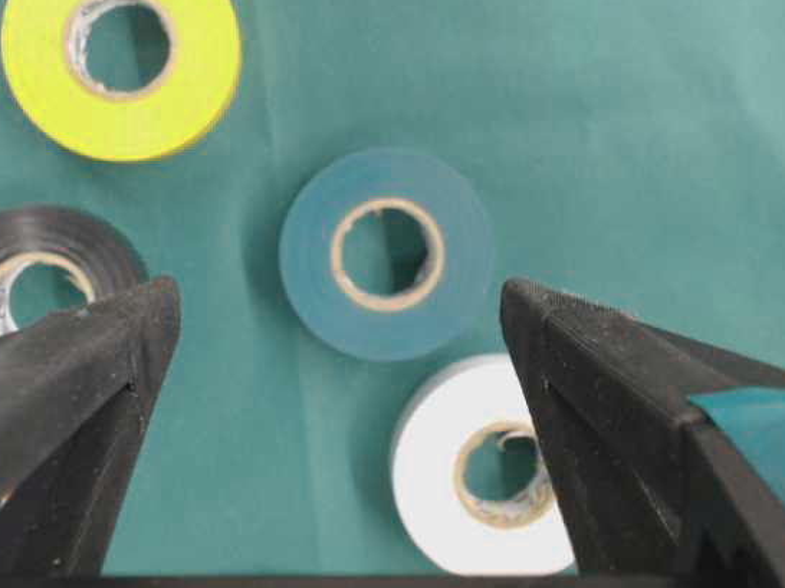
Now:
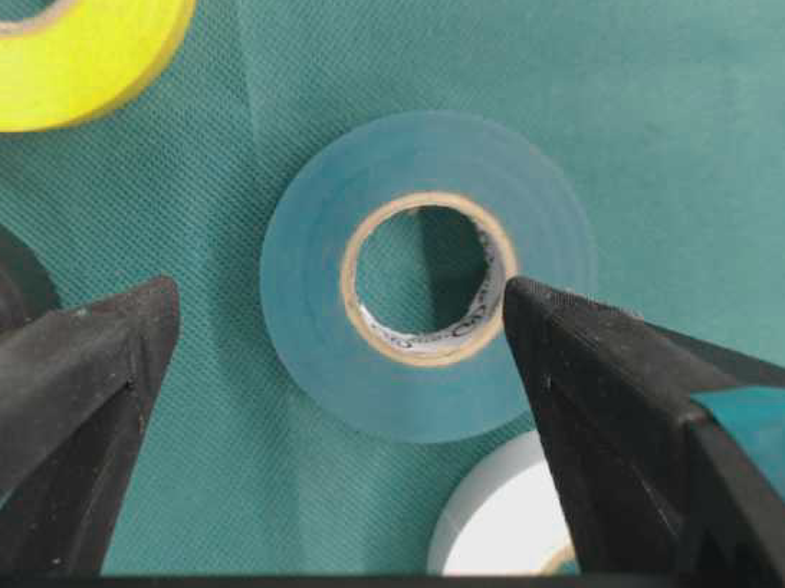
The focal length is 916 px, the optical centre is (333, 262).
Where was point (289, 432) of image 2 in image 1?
[298, 360]
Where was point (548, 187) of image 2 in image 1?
[466, 197]
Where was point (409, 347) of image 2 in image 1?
[375, 299]
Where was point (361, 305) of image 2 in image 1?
[345, 272]
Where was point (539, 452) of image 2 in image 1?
[462, 369]
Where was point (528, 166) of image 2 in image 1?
[452, 183]
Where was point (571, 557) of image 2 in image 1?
[482, 437]
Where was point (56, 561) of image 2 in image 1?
on the gripper
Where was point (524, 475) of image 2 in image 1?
[451, 383]
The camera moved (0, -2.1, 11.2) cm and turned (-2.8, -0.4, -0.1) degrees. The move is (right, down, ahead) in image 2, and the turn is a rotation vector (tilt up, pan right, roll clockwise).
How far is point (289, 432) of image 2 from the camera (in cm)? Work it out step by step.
In image 1: (298, 360)
Lens distortion: small
Without the rotation = (298, 360) rotated by (2.8, 0.4, 0.1) degrees = (304, 315)
Parallax in y = 315 - 432 = -117 px
Pixels from centre = 315 - 262 = 53 px
Depth = (focal length * move down - pixels from centre * move ahead) / parallax = (916 * (-2.1) - 53 * 11.2) / (-117) = (-1923.6 - 593.6) / (-117) = -2517.2 / (-117) = 21.5 cm
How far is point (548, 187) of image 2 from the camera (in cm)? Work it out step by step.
In image 1: (466, 197)
Lens distortion: small
Without the rotation = (466, 197) rotated by (2.8, 0.4, 0.1) degrees = (473, 152)
Parallax in x = 473 - 548 = -75 px
Pixels from centre = 473 - 333 = 140 px
Depth = (focal length * move right - pixels from centre * move ahead) / parallax = (916 * 0 - 140 * 11.2) / (-75) = (0 - 1568) / (-75) = -1568 / (-75) = 20.9 cm
